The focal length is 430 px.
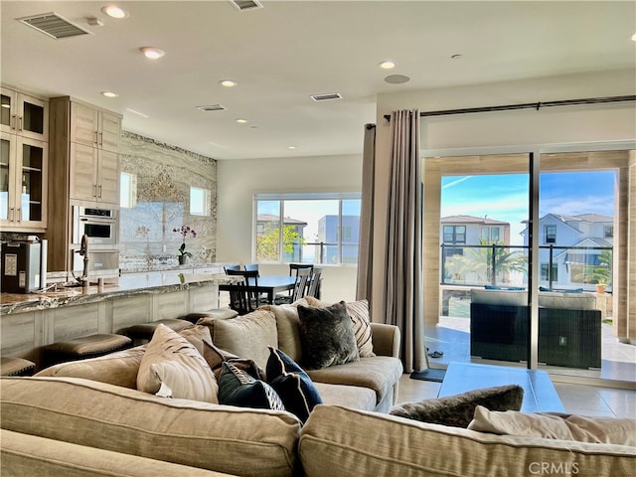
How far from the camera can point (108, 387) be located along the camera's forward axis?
126 cm

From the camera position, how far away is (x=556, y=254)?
4496 millimetres

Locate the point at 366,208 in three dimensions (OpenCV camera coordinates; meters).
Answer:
(0.55, -0.34, 4.88)

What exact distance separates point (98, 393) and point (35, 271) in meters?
1.89

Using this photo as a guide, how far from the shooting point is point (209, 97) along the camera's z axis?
4.80m

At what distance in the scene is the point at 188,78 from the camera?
4.20 metres

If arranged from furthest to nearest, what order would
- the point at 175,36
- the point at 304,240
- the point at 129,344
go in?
1. the point at 304,240
2. the point at 175,36
3. the point at 129,344

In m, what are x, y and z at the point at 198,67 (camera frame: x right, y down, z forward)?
(-1.09, -1.56, 3.93)

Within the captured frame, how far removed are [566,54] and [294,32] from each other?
2292mm

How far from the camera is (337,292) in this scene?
25.4ft

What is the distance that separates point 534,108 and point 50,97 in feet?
16.9

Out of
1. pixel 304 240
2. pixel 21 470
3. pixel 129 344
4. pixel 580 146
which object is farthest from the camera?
pixel 304 240

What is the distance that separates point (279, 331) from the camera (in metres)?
2.79

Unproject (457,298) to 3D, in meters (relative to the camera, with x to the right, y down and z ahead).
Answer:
(1.57, 0.68, 4.84)

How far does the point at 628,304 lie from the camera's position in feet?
14.6

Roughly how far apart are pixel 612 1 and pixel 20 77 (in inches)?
198

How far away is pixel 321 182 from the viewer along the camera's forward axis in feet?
26.1

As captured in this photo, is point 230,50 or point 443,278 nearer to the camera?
point 230,50

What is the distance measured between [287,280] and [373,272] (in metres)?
1.50

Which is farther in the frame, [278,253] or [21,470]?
[278,253]

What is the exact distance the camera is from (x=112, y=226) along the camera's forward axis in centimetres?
540

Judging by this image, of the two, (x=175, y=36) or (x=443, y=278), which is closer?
(x=175, y=36)

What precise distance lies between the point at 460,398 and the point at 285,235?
23.5 feet
